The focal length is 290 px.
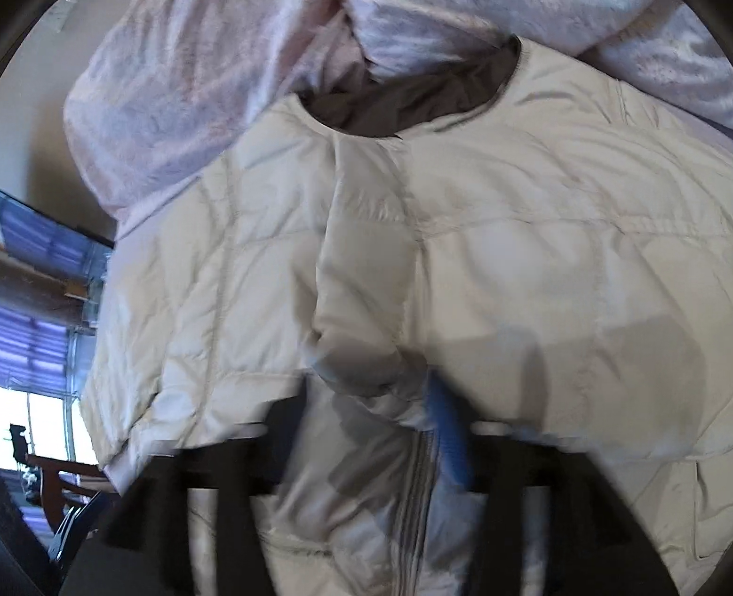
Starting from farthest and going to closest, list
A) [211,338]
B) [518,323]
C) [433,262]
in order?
[211,338] → [433,262] → [518,323]

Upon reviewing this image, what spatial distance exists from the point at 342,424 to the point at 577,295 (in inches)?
5.06

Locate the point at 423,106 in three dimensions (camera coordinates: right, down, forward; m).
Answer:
(0.043, -0.148, 0.187)

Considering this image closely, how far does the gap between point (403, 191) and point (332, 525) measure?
0.200 meters

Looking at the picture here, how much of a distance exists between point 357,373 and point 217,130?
0.347m

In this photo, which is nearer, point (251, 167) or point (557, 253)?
point (557, 253)

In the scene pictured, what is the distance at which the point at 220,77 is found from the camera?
222 mm

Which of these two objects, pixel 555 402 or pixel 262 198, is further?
pixel 262 198

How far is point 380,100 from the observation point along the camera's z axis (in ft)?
0.663

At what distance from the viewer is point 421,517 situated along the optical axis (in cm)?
10.7

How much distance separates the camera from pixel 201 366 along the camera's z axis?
191 millimetres

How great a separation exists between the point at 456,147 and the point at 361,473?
20.2 centimetres

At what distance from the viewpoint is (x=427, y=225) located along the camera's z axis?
6.34 inches

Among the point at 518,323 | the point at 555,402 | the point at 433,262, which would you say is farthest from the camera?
the point at 433,262

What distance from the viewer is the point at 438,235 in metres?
0.156

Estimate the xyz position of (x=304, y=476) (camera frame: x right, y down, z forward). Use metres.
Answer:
(-0.034, 0.096, 0.134)

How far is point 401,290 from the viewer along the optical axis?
0.478 feet

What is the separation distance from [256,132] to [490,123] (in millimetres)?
222

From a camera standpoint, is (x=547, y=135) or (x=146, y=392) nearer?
(x=547, y=135)

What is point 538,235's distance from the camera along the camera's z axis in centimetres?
13.2

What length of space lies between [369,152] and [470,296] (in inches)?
4.41

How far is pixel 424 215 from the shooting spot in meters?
0.164

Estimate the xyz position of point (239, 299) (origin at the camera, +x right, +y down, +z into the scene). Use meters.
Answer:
(-0.093, 0.000, 0.200)
